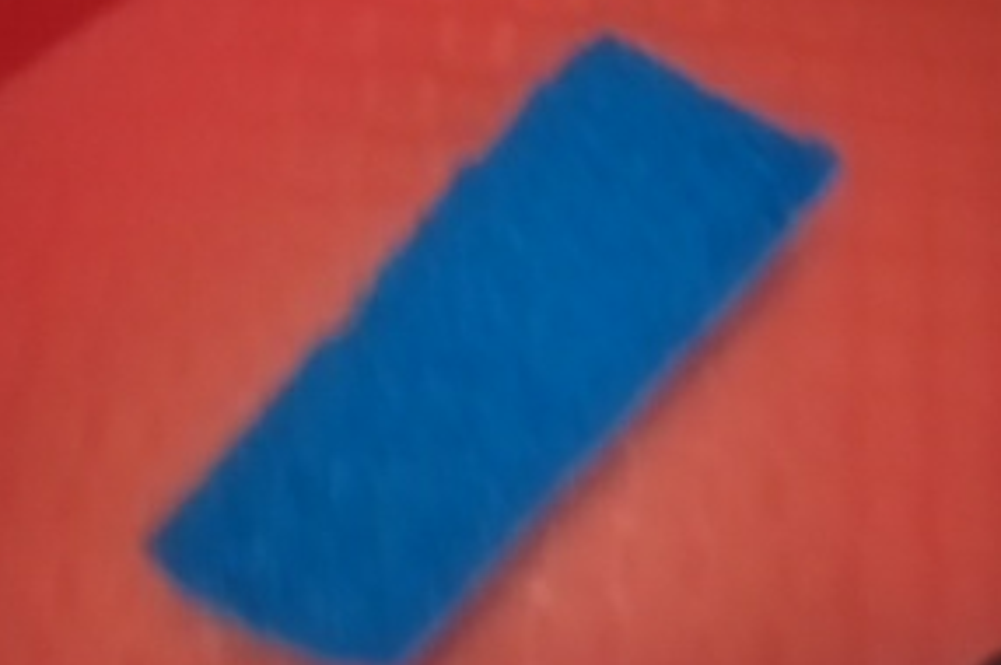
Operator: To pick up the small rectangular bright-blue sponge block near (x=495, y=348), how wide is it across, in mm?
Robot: About 29 mm across.
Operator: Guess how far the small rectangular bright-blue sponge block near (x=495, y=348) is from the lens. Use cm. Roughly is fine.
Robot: I'd estimate 12 cm.
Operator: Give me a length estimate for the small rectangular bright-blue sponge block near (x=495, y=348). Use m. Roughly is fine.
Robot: I'd say 0.07 m.
